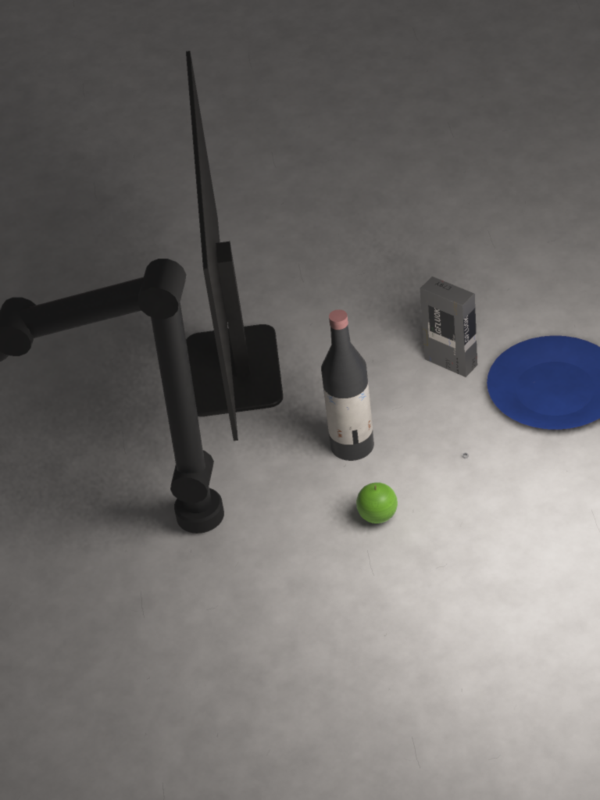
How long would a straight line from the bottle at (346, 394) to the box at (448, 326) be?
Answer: approximately 0.28m
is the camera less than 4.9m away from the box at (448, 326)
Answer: yes
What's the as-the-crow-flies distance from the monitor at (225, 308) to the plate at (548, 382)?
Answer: approximately 0.58m
